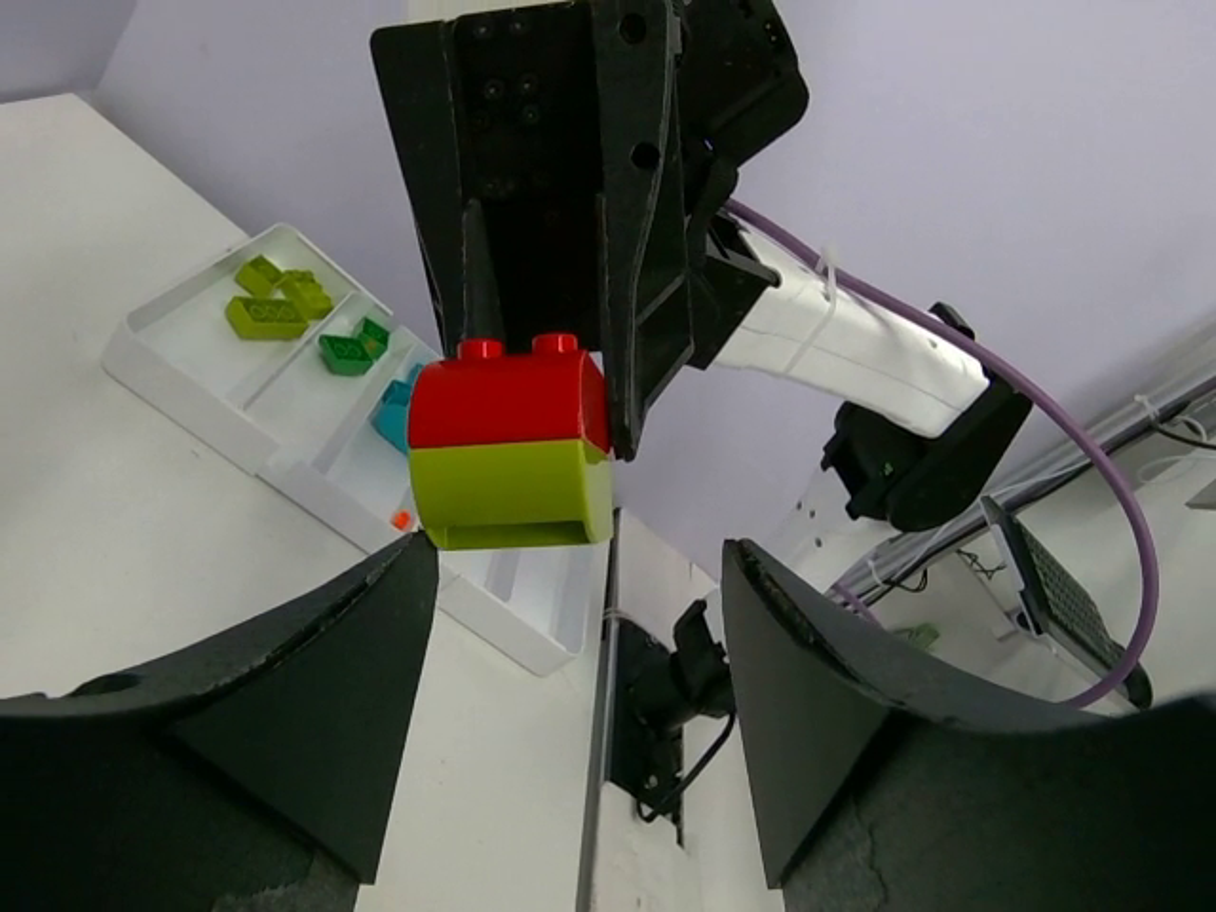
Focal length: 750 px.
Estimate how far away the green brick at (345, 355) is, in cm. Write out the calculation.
Real span ≈ 4.6 cm
Edges: (322, 355), (369, 355)
Apparent span = 369 - 322 = 47 px
Distance = focal length · real span / apparent span = 750 · 4.6 / 47 = 73.4 cm
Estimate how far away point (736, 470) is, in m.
0.920
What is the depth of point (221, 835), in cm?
6.6
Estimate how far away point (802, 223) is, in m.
0.746
